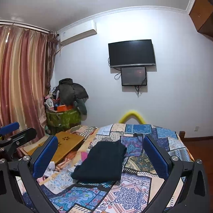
Compare the depth of the patchwork bedspread near (135, 185) and the folded black pants near (101, 161); which is closer to the camera?
Answer:
the patchwork bedspread
From this vantage point, how far off is the surface at (125, 44)?
Answer:
about 1.39 meters
depth from camera for the surface at (94, 161)
Answer:
about 0.47 meters
